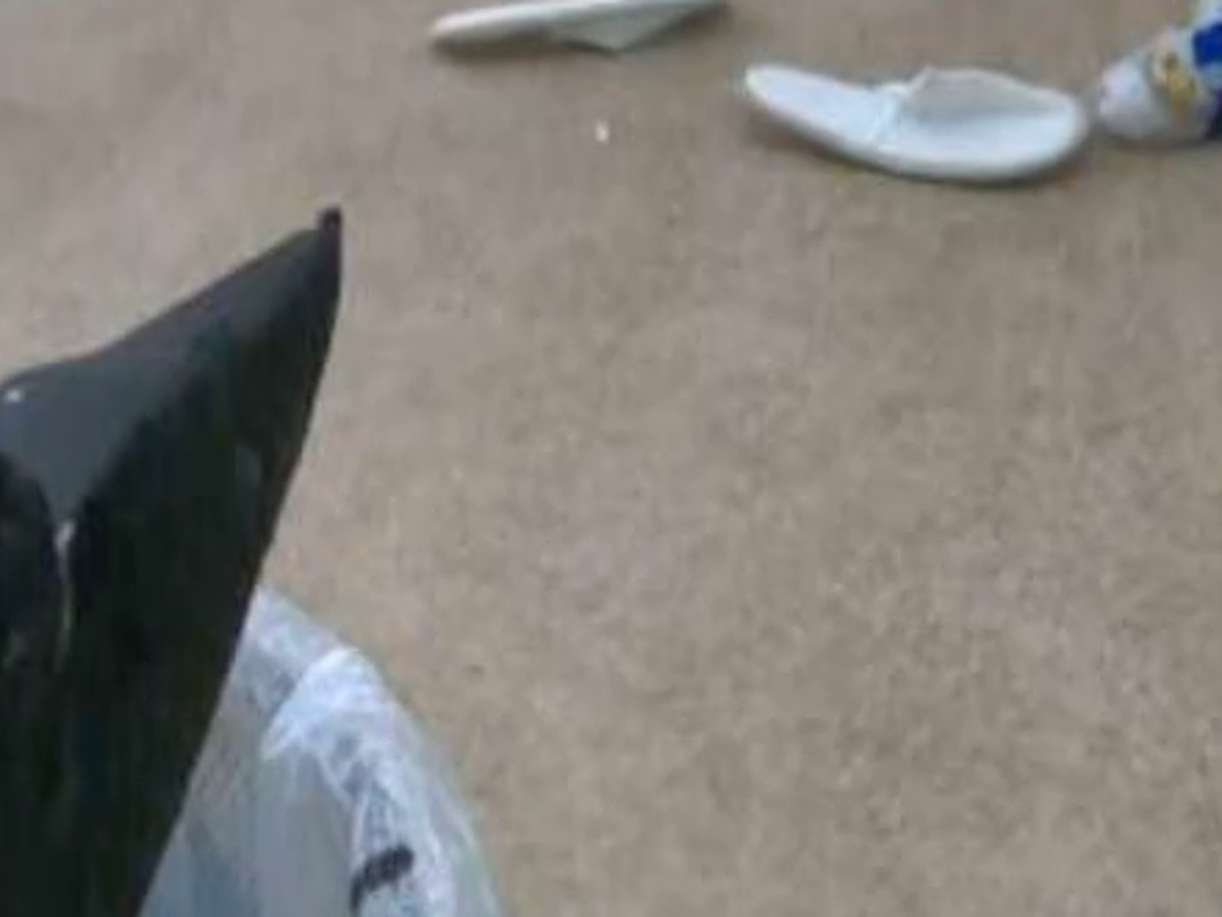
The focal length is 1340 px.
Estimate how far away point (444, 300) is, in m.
0.890
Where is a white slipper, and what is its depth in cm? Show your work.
Position in the image: (965, 126)
Edge pixels: (779, 123), (1087, 127)
Size in the image = √((1087 − 779)² + (127 − 123)²) = 308 px
Real size ≈ 22.7 cm
Depth = focal length × real size / size in the image = 1340 × 22.7 / 308 = 98.8 cm
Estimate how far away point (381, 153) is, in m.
1.035
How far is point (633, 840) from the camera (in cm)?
58.6
